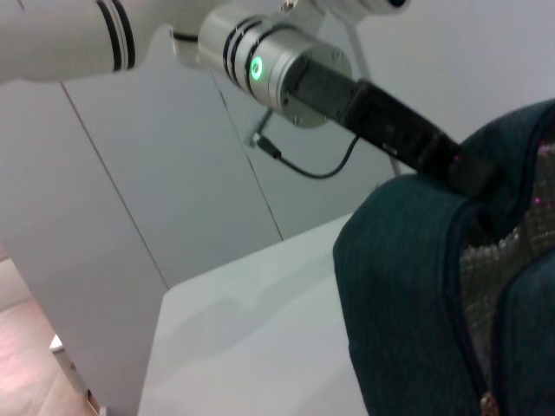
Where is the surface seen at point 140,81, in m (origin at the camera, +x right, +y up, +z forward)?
(-0.335, 0.301, 1.242)

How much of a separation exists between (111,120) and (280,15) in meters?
0.998

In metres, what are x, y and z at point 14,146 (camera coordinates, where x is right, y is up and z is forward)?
(-0.656, 0.154, 1.294)

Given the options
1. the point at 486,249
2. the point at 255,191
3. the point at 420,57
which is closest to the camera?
the point at 486,249

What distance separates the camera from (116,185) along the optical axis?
1324mm

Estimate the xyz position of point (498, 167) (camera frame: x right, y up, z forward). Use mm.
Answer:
(97, 19, 240)

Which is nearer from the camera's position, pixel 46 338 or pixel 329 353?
pixel 329 353

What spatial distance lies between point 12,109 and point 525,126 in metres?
1.294

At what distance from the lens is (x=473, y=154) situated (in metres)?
0.253

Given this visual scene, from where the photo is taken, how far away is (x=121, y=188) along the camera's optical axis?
132.4 centimetres

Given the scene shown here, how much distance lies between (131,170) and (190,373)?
925 millimetres

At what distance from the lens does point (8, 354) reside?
228.5 centimetres

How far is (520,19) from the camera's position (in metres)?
0.665

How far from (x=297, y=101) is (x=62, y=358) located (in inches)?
61.31

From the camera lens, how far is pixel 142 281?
1.405 m

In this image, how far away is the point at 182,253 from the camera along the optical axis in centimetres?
138.2

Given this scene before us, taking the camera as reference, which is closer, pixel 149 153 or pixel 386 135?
pixel 386 135

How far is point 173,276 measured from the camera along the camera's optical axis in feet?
4.601

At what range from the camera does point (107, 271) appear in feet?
4.574

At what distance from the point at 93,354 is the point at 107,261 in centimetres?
28.6

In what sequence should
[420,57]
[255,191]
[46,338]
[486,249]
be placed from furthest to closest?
[46,338]
[255,191]
[420,57]
[486,249]

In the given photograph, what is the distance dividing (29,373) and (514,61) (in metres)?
2.020
